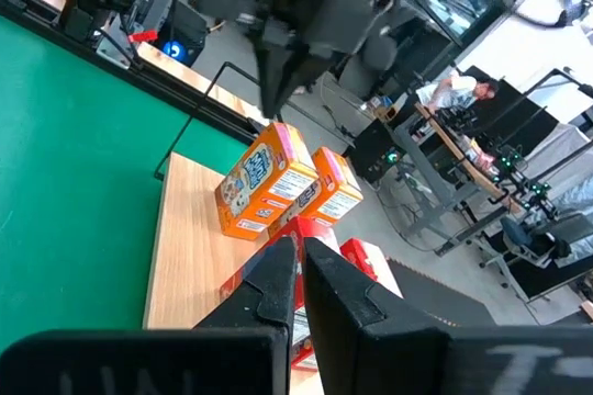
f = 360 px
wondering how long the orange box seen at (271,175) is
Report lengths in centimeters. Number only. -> 13.0
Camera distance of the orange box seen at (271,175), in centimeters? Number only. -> 36.3
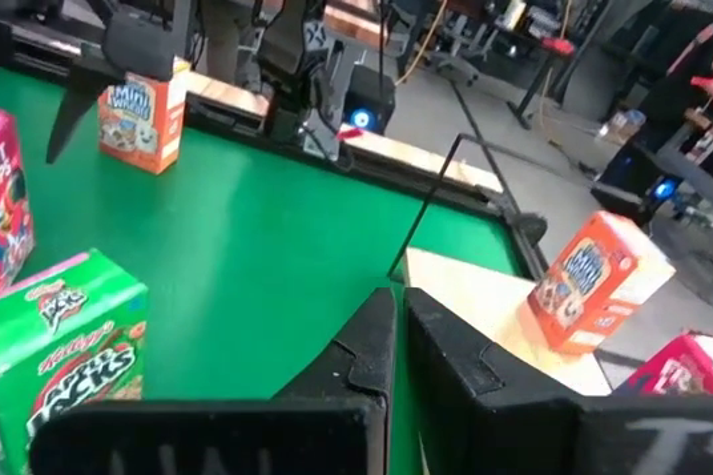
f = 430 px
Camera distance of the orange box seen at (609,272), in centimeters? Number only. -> 36.9
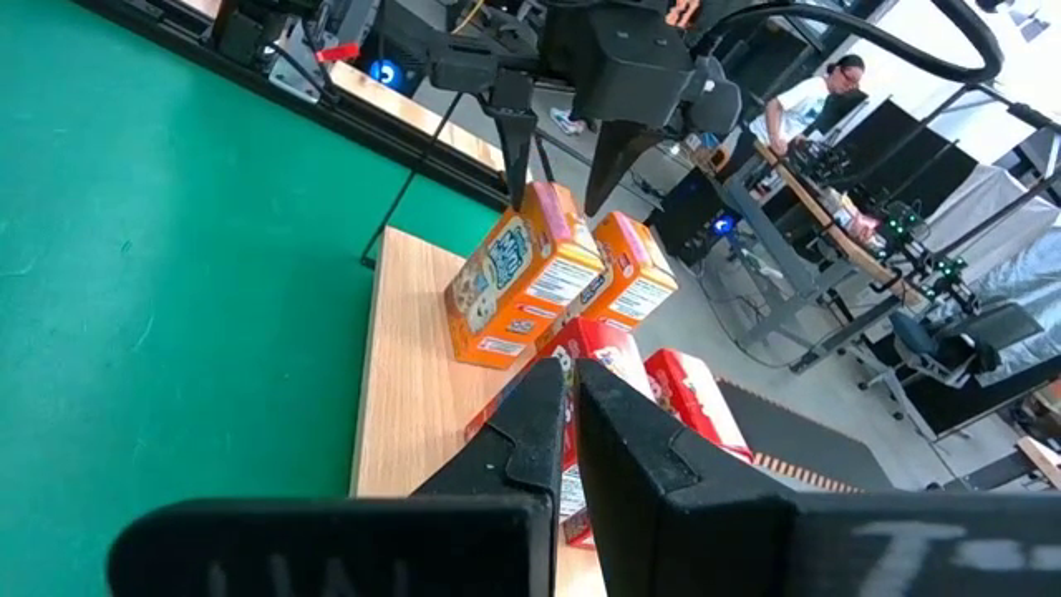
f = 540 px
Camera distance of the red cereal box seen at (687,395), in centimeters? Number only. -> 30.3
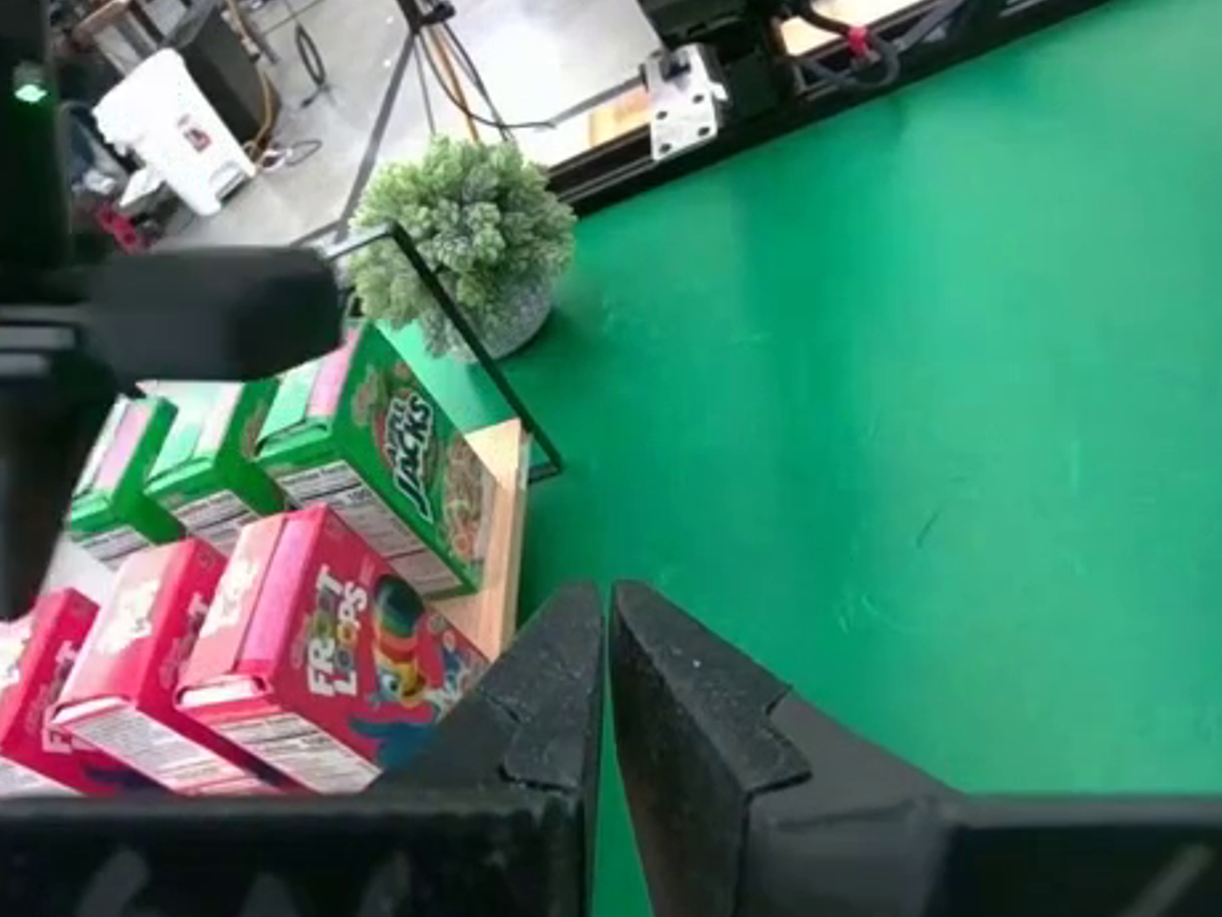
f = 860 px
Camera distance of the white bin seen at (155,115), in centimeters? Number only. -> 350.4
